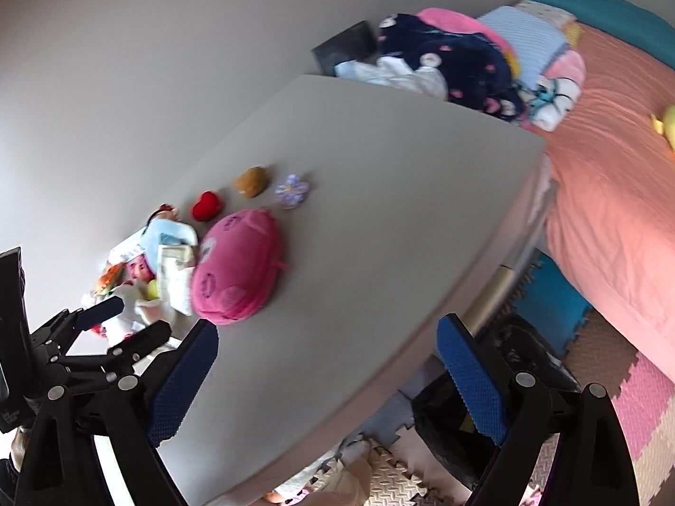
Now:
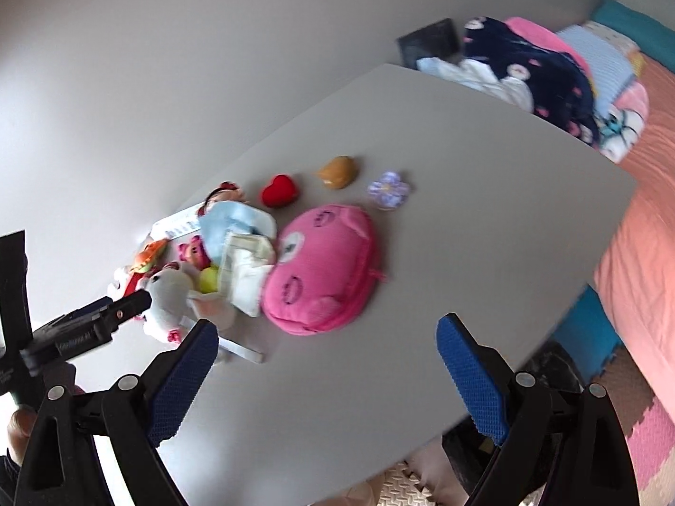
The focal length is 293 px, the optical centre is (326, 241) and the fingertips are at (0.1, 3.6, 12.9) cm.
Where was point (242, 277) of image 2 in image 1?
[174, 281]
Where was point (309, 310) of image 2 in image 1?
[221, 299]
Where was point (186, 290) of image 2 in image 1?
[134, 300]
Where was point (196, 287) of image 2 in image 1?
[145, 297]
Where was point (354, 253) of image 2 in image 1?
[256, 248]
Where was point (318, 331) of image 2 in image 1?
[236, 318]
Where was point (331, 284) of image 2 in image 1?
[237, 275]
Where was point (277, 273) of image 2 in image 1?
[198, 273]
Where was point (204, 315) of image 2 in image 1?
[152, 318]
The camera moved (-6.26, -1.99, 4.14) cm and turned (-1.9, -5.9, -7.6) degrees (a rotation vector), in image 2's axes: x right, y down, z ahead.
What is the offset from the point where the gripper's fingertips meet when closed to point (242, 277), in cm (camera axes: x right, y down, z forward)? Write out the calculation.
Same point in image 1: (174, 281)
Lens distortion: too large to triangulate
Estimated depth: about 26.4 cm
Right of the camera: about -7.8 cm
Down from the camera: about 3.3 cm
Offset = (right, down, depth) - fingertips = (-7.8, 3.3, 26.4) - (0.1, 3.6, 12.9) = (-7.9, -0.3, 13.5) cm
Is that point where the fingertips would close? no
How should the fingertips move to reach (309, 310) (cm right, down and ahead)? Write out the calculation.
Same point in image 1: (221, 299)
Lens distortion: too large to triangulate
Estimated depth: about 22.6 cm
Right of the camera = (x - centre x) * depth / focal length = (309 - 326) * 22.6 / 293 = -1.3 cm
Down from the camera = (y - centre y) * depth / focal length = (310 - 241) * 22.6 / 293 = 5.3 cm
Offset = (right, down, depth) - fingertips = (-1.3, 5.3, 22.6) - (0.1, 3.6, 12.9) = (-1.4, 1.7, 9.7) cm
Is that point where the fingertips would close? no
